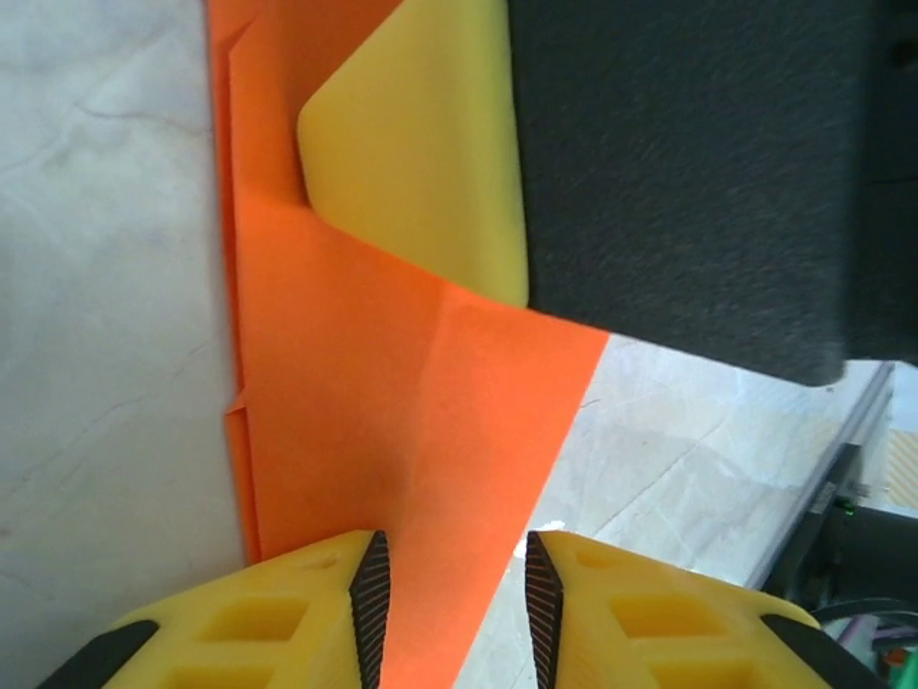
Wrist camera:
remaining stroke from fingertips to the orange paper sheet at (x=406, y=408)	17 millimetres
